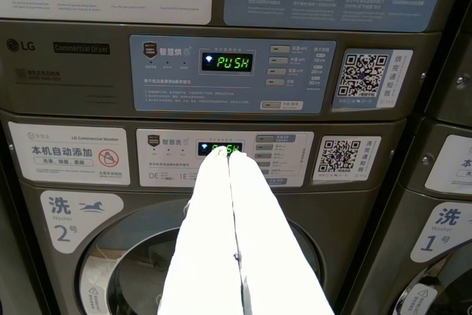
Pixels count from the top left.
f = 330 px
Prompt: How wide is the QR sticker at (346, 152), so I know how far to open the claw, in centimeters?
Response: 9.8

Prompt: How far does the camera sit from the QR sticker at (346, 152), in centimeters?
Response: 54.5

